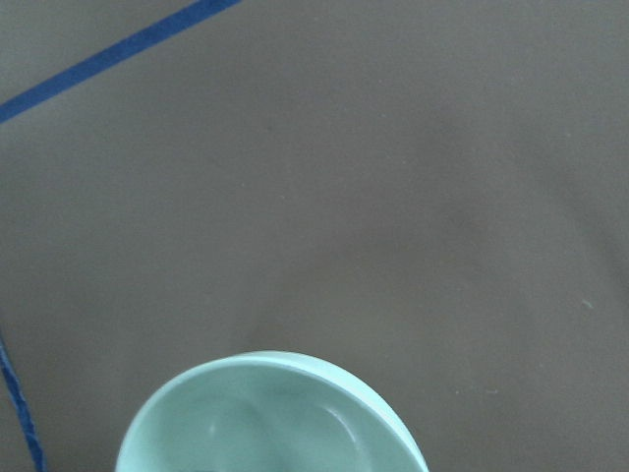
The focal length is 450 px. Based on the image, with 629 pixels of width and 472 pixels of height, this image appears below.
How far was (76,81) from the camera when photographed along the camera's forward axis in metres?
0.25

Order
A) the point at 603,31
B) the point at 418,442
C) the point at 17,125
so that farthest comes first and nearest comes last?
the point at 17,125, the point at 418,442, the point at 603,31

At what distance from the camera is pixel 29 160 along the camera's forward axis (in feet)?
0.85

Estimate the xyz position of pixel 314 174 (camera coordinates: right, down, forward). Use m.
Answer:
(0.000, -0.029, 0.220)

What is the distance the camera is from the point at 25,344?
0.884 ft

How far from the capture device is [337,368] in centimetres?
21.9

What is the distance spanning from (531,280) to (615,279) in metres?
0.03

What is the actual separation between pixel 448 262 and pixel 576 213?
57 mm

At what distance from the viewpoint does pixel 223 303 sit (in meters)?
0.24

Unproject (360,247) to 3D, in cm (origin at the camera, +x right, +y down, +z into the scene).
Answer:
(2.1, 0.6, 21.7)

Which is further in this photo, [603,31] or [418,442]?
[418,442]

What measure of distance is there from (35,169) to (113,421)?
150 mm

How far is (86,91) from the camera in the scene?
24.7 centimetres

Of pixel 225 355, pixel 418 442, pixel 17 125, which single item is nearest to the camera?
pixel 418 442

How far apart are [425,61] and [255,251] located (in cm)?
12.0

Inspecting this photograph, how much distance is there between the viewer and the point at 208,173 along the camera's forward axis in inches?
9.18

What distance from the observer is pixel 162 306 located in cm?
24.5

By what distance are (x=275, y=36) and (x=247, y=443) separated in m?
0.20

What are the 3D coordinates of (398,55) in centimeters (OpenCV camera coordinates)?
(3.8, -8.1, 20.7)

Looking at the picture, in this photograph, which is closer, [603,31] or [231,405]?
[603,31]

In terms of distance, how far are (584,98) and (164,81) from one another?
0.20 metres

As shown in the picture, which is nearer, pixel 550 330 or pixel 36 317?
pixel 550 330

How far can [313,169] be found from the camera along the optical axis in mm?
220
